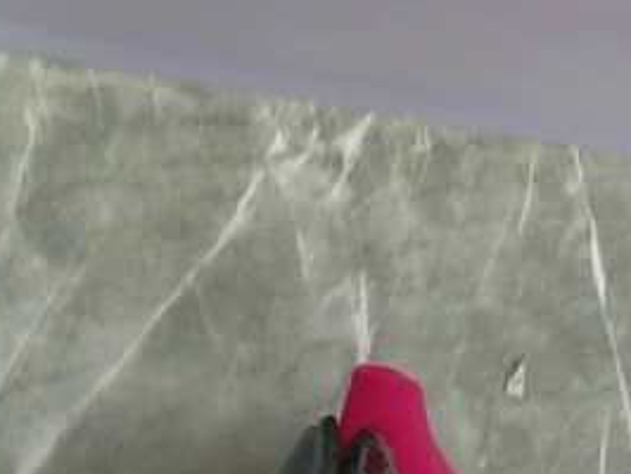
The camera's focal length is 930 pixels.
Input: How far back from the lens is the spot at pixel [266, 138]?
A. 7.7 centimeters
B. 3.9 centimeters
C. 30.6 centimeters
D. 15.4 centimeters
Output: C
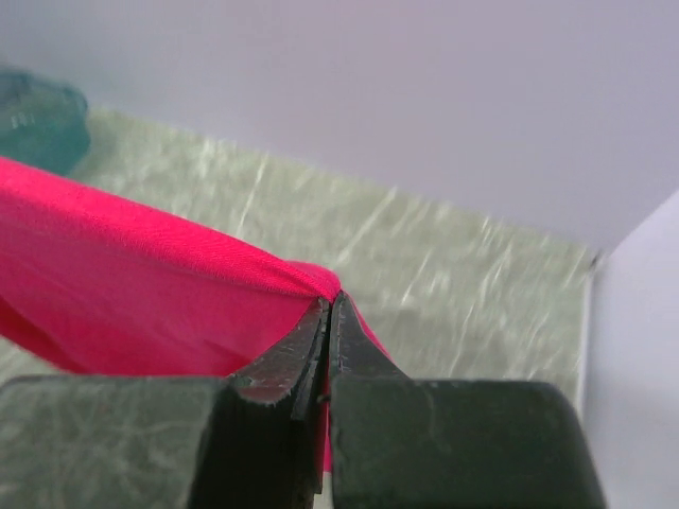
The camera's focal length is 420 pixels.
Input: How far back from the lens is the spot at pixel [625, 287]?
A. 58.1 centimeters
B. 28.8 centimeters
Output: A
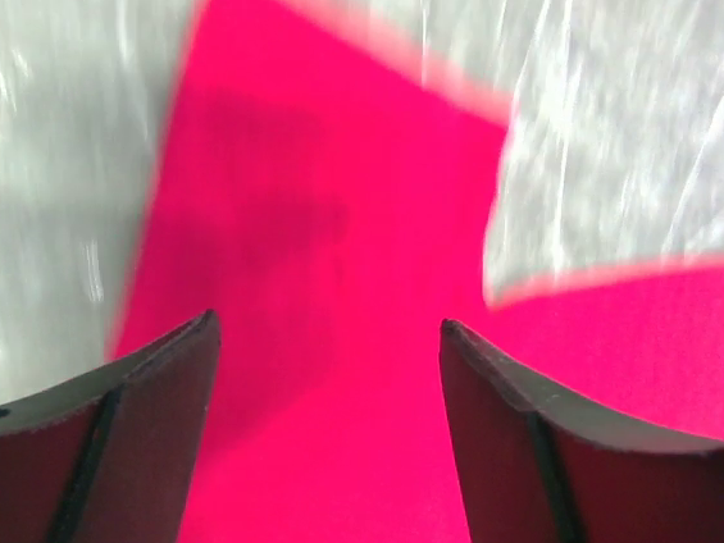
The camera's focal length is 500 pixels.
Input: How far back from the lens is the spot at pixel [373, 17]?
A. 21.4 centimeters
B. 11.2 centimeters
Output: A
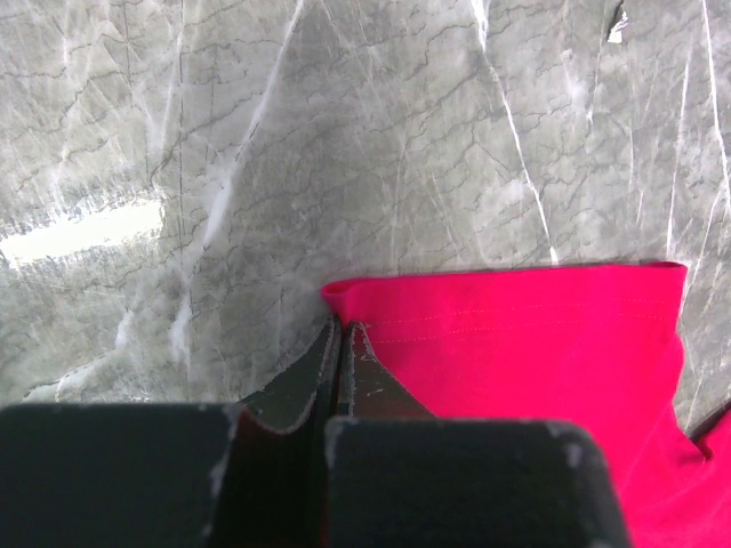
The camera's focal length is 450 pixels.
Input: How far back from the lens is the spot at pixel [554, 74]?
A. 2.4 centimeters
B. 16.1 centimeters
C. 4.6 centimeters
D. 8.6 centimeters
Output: B
